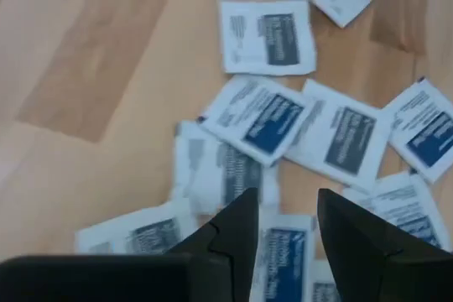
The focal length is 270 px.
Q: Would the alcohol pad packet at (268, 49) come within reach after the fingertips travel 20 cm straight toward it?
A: yes
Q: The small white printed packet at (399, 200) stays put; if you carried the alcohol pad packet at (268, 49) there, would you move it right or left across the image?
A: right
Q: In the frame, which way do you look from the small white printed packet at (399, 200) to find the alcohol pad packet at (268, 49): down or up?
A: up
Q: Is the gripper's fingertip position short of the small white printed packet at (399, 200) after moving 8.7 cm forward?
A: no
